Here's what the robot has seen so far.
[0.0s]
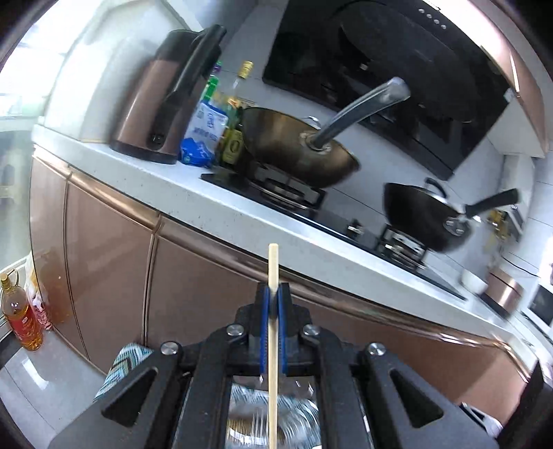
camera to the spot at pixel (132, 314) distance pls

32.1cm

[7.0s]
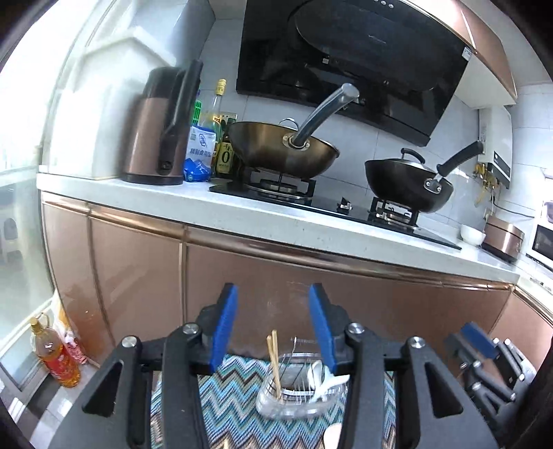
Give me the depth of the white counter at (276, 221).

32.6cm

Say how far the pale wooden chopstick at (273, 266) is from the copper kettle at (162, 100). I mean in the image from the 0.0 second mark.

32.3cm

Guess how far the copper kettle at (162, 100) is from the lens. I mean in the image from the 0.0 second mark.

25.9cm

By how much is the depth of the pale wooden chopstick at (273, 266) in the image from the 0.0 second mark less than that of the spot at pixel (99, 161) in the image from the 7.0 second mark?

18.2cm

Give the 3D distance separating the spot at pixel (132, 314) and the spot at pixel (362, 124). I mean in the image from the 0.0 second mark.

93.2cm

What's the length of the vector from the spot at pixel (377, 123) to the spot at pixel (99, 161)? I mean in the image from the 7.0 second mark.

97.6cm

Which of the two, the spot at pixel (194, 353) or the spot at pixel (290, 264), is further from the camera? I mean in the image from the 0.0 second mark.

the spot at pixel (290, 264)

